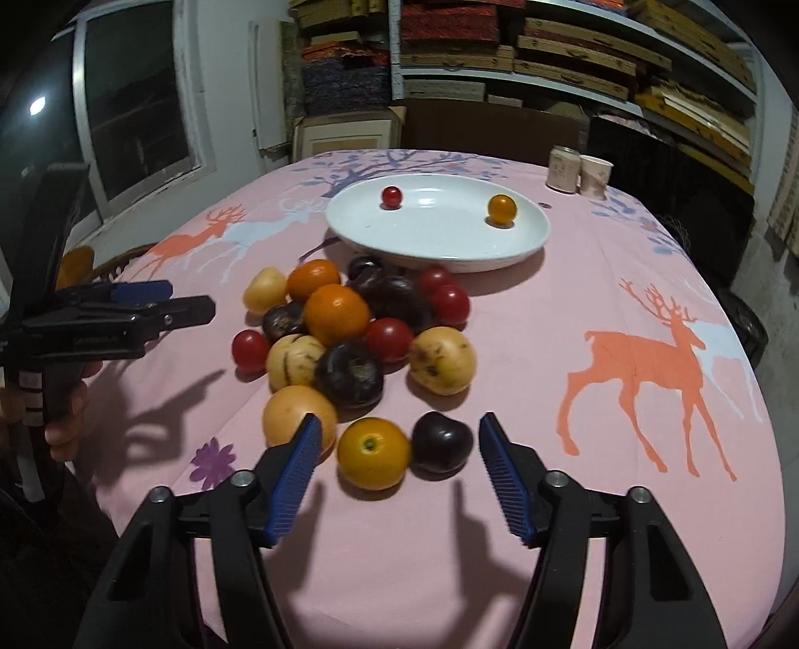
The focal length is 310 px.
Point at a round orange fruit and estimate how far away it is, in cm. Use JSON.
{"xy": [337, 314], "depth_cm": 18.9}
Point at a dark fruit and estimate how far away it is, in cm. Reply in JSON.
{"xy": [442, 442], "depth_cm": 14.3}
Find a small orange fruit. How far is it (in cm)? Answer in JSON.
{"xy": [373, 454], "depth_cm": 12.8}
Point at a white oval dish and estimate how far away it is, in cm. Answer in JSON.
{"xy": [439, 224], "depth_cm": 34.8}
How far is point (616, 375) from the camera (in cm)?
19.2
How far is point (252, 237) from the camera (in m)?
0.357
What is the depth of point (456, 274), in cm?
28.3
